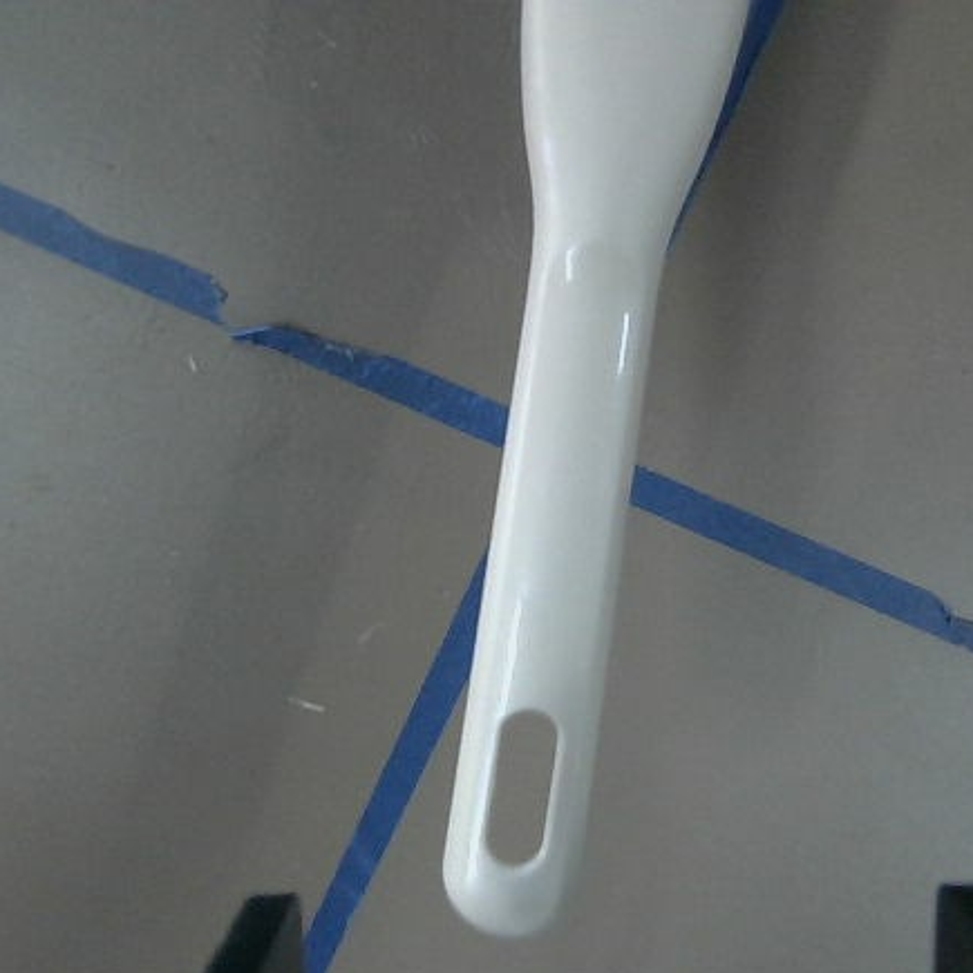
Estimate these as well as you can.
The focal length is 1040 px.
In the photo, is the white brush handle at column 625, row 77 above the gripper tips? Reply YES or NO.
YES
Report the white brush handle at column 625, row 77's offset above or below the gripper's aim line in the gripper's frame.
13.3 centimeters up
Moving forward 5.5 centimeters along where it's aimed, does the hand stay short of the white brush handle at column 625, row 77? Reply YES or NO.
NO
